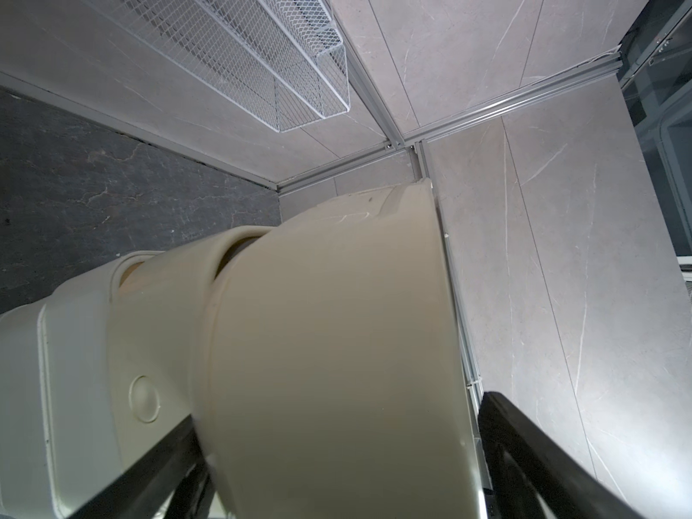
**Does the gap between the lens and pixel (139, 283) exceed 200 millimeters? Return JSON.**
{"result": false}

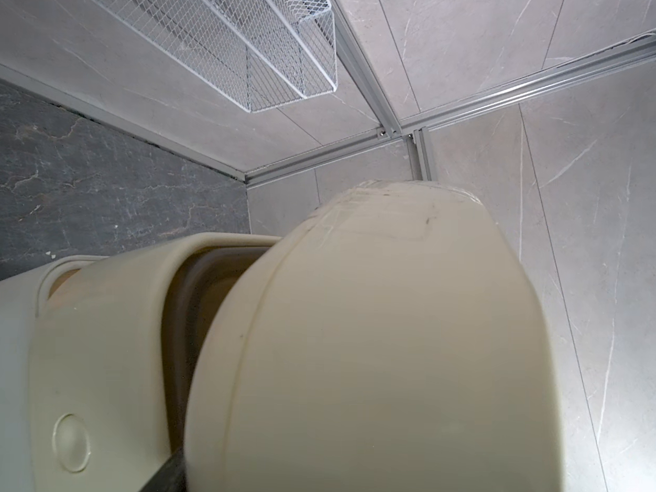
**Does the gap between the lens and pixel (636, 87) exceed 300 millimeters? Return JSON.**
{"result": true}

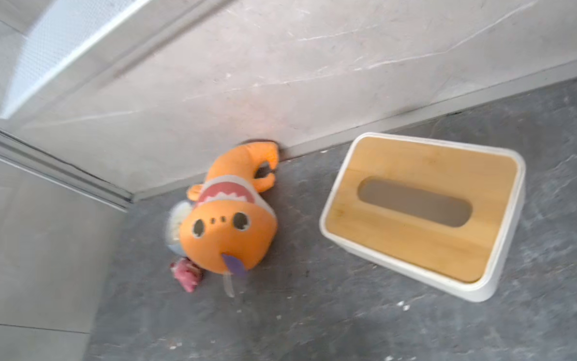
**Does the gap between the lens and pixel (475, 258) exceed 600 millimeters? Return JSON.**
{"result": false}

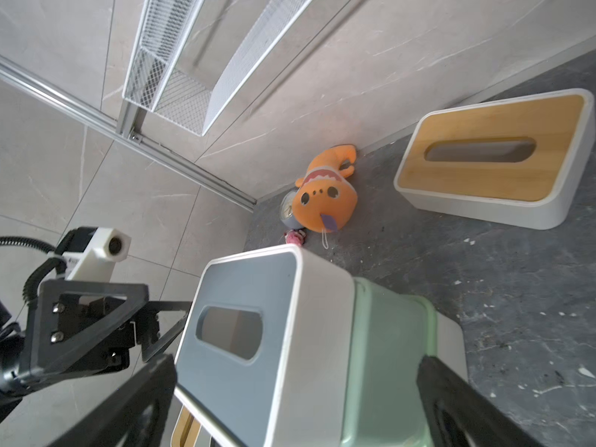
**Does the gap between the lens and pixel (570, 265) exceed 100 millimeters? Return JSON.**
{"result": true}

